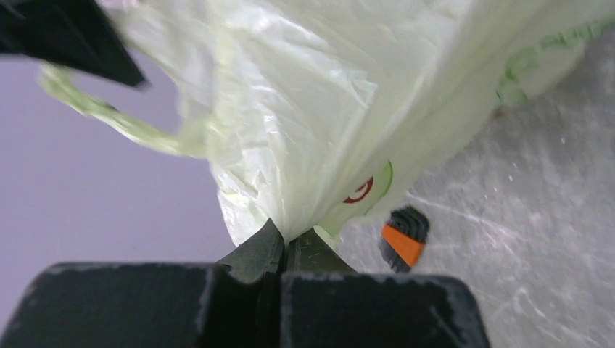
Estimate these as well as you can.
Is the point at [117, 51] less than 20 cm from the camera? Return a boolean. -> false
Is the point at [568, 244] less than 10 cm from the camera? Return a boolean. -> false
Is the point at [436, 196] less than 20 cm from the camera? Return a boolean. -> false
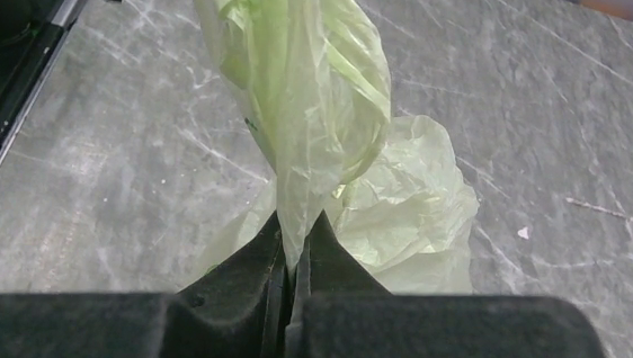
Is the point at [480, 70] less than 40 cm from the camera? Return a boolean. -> false
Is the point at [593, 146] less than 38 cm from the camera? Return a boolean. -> false
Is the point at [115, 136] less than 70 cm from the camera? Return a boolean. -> true
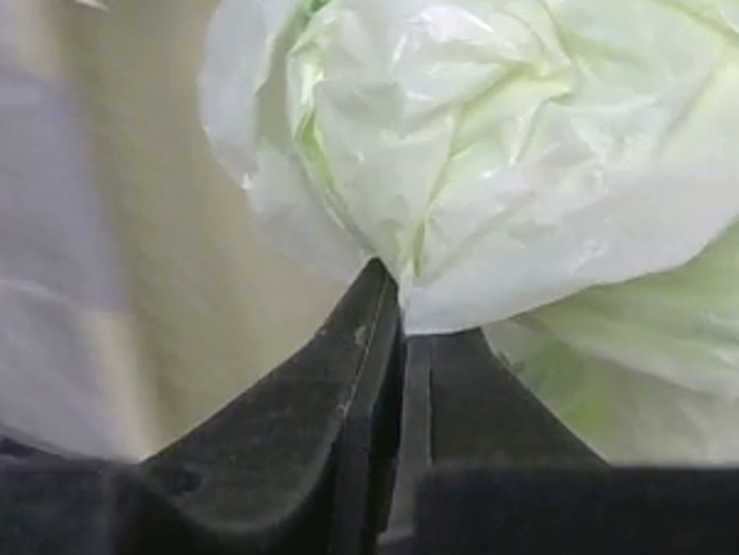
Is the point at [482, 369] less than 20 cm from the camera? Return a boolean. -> true
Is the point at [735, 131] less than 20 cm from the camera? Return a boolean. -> true
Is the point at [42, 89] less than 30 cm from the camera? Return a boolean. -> false
